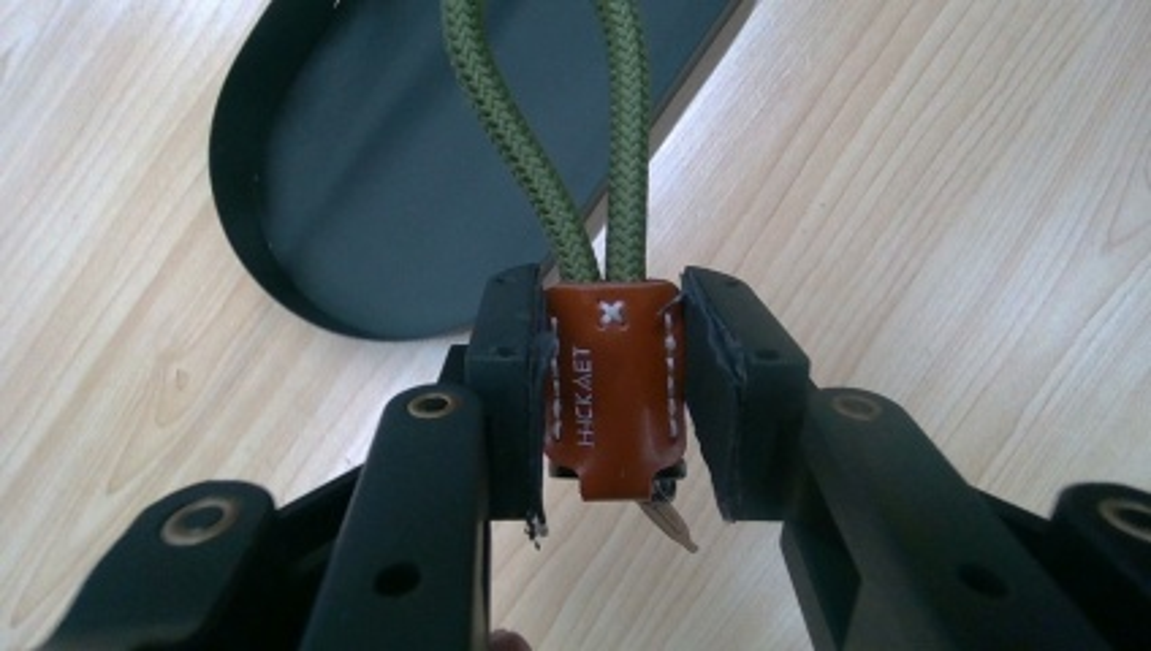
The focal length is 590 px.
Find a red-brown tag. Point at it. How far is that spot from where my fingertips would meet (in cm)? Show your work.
Where the fingertips would meet: pixel (628, 336), depth ≈ 11.2 cm
Red-brown tag: pixel (617, 438), depth ≈ 10.2 cm
Ahead = object depth − fingertip depth = 10.2 − 11.2 = -1.0 cm
Right of the fingertips ≈ -0.3 cm
Down from the fingertips ≈ 1.7 cm
Straight-line distance = √(ahead² + right² + down²) = √((-1.0)² + (-0.3)² + 1.7²) = 2.0 cm
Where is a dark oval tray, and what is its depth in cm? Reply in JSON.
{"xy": [373, 207], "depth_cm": 26.5}
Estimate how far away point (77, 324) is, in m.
0.275
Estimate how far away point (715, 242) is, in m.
0.253
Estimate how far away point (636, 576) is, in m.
0.252
